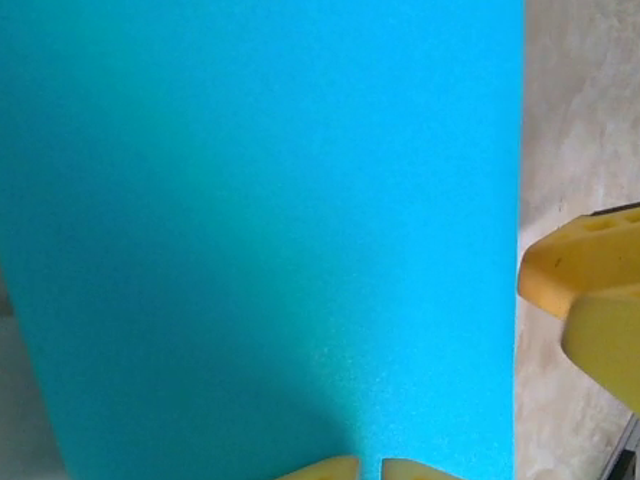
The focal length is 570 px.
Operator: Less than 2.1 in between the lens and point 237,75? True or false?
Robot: False
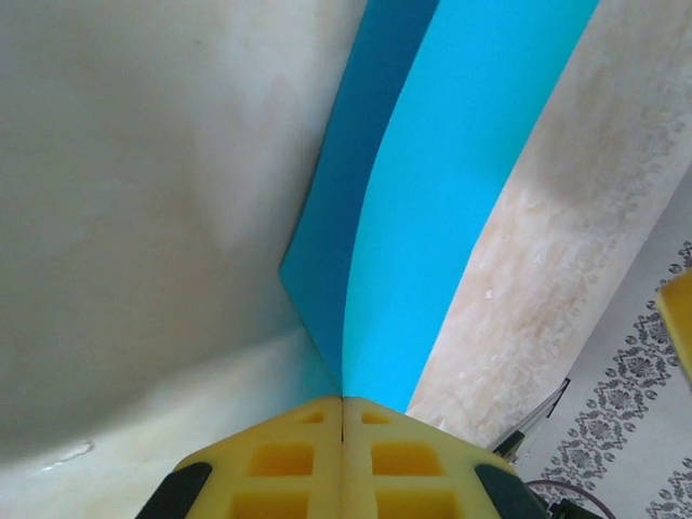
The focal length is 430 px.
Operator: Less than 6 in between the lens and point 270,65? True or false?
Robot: True
